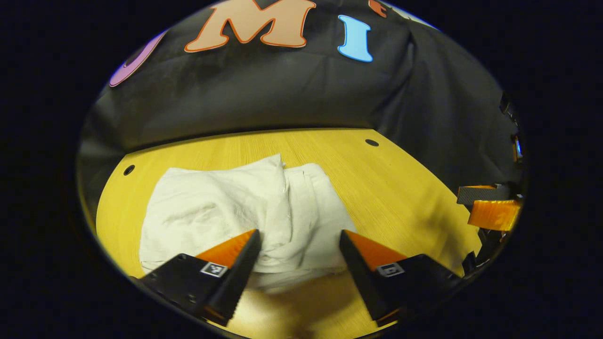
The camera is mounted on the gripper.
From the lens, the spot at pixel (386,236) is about 21.8cm away.
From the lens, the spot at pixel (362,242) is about 11.2cm away.
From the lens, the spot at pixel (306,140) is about 46.8cm away.
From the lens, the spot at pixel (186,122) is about 33.6cm away.
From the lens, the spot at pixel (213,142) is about 41.4cm away.
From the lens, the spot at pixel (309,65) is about 34.9cm away.
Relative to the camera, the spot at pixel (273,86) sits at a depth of 36.8cm.
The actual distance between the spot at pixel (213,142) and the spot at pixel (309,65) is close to 40.6cm.
